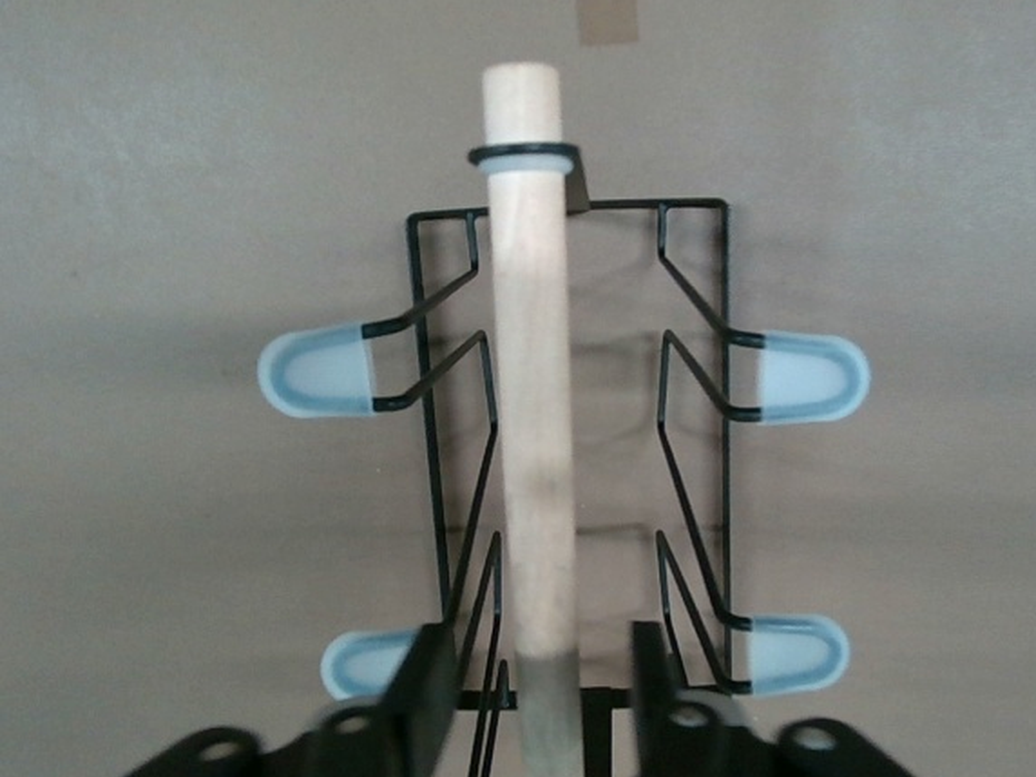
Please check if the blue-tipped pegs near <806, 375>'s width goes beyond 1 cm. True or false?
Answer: True
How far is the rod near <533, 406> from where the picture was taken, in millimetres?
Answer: 130 mm
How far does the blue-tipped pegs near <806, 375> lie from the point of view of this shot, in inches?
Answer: 6.1 in
